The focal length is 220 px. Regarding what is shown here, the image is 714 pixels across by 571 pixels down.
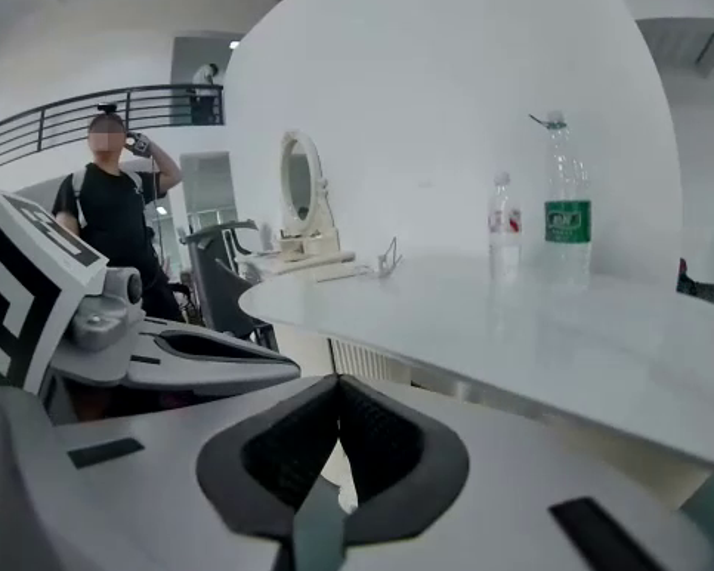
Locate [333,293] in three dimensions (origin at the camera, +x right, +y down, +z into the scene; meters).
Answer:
(-0.055, 0.019, 0.523)

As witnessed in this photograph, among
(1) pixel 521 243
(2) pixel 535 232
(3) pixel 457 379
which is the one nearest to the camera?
(3) pixel 457 379

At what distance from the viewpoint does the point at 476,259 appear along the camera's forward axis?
660 mm

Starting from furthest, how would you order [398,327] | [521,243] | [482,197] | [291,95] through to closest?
1. [291,95]
2. [482,197]
3. [521,243]
4. [398,327]

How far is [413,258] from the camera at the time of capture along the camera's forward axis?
0.876 m

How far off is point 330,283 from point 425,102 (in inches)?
27.51

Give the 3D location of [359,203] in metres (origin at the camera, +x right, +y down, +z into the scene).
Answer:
(0.017, -0.391, 1.021)

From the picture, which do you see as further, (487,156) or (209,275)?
(209,275)

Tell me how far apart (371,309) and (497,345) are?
212 millimetres

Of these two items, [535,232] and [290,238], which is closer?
[535,232]

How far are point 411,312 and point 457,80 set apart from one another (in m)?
0.733

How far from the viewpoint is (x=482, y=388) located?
0.194m

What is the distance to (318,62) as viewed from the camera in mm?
893

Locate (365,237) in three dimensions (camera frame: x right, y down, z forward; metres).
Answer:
(0.044, -0.231, 1.059)

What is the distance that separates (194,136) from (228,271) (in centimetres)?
292.6

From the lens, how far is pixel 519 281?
0.419m

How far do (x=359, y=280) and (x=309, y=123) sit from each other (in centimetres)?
110.8

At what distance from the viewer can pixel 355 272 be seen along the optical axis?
67.7 cm

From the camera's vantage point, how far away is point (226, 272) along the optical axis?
110.6 cm

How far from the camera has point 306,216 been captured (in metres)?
1.337

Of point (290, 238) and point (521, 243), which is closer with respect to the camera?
point (521, 243)

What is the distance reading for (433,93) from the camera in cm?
58.6

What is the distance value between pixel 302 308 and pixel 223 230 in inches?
63.98
